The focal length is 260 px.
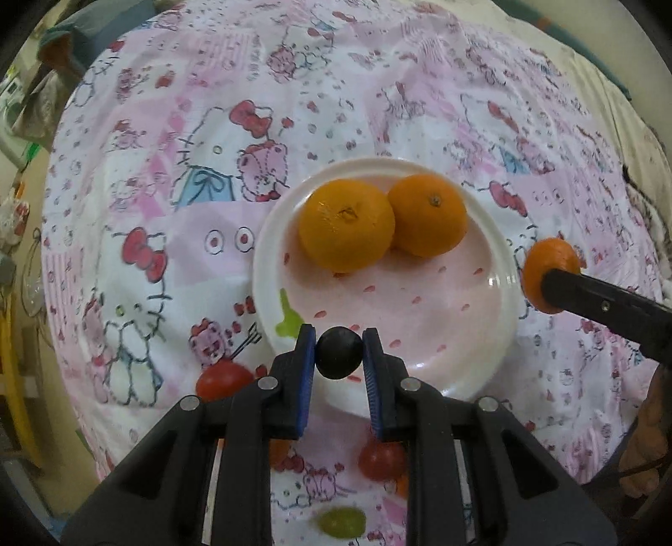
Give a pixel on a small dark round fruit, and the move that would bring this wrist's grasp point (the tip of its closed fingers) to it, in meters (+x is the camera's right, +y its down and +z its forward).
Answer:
(339, 353), offset (0.001, 0.003, -0.019)

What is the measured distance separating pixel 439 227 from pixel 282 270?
108 millimetres

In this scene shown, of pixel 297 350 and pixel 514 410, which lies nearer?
pixel 297 350

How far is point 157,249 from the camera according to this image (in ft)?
0.52

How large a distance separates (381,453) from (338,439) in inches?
1.23

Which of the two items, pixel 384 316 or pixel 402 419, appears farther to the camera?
pixel 384 316

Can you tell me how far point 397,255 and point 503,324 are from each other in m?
0.10

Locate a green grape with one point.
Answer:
[342,521]

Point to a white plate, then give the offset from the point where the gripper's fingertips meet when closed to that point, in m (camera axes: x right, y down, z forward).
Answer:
[501,269], offset (0.135, -0.035, 0.051)

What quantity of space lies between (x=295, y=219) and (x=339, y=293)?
0.202 ft

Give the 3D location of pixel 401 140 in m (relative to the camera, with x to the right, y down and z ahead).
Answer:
(0.063, -0.126, 0.226)

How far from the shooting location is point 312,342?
111mm

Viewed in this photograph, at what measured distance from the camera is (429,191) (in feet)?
0.53

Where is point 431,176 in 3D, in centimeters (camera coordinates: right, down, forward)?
(6.7, -6.7, 16.8)

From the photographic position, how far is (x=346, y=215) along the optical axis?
14.8 centimetres

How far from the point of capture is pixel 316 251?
0.16 metres

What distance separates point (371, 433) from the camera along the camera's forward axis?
0.501ft

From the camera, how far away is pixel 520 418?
0.15 meters

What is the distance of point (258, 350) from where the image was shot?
0.16 m

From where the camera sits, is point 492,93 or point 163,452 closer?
point 163,452
